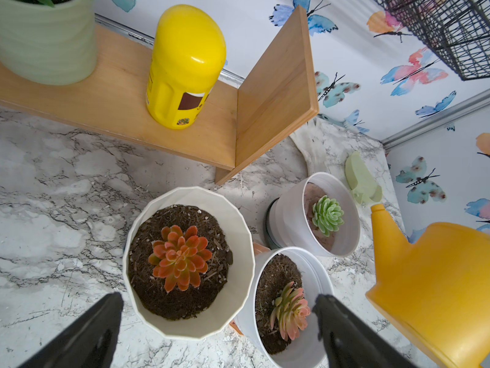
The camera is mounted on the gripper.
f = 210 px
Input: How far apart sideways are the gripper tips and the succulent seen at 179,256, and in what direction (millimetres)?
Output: left by 40 mm
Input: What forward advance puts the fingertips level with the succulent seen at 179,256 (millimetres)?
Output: about 98 mm
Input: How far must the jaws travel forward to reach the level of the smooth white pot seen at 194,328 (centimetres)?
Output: about 6.1 cm
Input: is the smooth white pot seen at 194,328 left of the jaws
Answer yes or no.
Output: yes
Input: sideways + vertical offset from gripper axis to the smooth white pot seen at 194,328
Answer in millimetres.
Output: left by 24 mm; down by 121 mm
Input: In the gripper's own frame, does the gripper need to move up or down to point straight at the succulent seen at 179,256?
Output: down
